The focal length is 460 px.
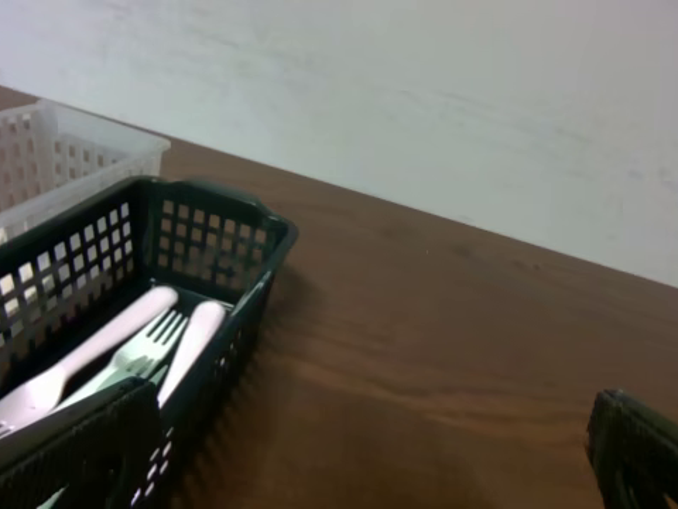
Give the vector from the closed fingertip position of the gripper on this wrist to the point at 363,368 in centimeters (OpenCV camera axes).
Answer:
(1.3, 5.2, 25.5)

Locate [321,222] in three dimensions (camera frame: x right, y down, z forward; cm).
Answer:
(-1.9, -3.6, 52.6)

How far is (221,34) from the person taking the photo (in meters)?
0.545

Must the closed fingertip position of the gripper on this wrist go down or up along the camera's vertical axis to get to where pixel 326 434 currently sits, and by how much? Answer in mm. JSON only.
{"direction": "down", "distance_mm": 80}

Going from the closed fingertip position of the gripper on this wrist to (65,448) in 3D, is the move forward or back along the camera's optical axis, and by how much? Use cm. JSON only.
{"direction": "back", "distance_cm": 2.2}

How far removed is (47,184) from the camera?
413 mm

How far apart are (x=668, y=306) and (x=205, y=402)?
57.1 cm

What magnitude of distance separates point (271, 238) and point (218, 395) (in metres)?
0.112

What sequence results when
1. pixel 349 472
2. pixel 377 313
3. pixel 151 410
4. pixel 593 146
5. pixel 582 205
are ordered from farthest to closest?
1. pixel 582 205
2. pixel 593 146
3. pixel 377 313
4. pixel 349 472
5. pixel 151 410

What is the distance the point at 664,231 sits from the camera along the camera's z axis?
1.843 ft

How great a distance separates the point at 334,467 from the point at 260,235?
0.167m

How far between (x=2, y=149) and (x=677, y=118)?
66.2cm

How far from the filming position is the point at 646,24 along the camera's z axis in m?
0.457

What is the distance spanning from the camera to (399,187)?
597 millimetres

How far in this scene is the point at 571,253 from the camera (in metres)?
0.600

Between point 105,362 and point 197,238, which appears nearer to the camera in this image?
point 105,362

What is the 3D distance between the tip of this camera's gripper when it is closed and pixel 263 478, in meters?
0.195

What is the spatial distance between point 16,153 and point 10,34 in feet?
1.092

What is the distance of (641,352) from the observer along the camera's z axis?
1.481 feet

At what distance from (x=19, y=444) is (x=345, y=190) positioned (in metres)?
0.564

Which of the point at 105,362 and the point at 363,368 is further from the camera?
the point at 363,368

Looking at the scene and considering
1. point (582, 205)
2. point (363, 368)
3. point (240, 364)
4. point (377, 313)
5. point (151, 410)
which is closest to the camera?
point (151, 410)

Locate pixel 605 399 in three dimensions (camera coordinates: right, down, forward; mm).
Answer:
(53, 29, 87)

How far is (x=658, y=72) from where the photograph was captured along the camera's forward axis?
1.562 ft

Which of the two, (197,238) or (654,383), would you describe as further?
(654,383)

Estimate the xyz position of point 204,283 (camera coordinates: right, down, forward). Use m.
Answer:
(-0.105, 0.023, 0.368)

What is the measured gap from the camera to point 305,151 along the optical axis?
1.958 ft
